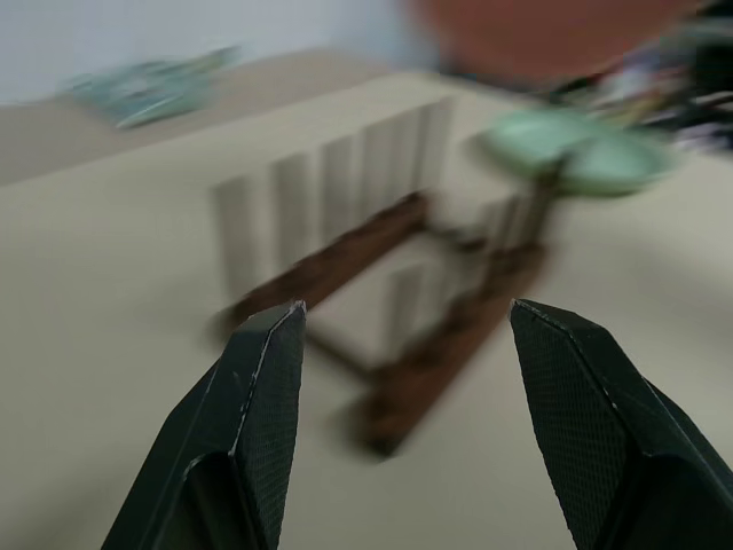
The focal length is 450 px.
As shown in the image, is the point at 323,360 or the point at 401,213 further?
the point at 401,213

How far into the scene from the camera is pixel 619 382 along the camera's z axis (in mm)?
68

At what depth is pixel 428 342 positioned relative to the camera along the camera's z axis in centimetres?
24.1

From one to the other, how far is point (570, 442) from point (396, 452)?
0.136 meters

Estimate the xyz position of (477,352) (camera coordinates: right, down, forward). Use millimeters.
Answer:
(60, 42, 247)

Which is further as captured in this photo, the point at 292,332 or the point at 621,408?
the point at 292,332

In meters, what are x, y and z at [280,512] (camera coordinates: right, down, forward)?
(-0.015, 0.040, 0.076)

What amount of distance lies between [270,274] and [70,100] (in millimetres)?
420

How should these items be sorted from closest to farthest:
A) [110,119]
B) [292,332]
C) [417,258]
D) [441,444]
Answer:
[292,332] → [441,444] → [417,258] → [110,119]

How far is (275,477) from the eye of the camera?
0.239ft

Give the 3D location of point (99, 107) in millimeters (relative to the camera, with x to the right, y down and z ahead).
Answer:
(-306, -192, 507)

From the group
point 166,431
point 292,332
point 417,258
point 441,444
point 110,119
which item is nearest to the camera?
point 166,431

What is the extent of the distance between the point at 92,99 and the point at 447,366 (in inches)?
20.91

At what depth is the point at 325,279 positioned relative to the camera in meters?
0.272

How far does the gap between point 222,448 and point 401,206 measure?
307 millimetres

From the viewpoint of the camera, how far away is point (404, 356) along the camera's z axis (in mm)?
237

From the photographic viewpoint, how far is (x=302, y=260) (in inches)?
11.20

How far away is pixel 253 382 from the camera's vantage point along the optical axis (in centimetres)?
6.8

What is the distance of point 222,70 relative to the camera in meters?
0.619

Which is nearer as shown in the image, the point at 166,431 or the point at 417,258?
the point at 166,431

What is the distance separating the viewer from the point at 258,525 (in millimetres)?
65

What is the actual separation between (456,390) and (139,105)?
472mm

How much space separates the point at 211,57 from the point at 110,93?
18.7 cm
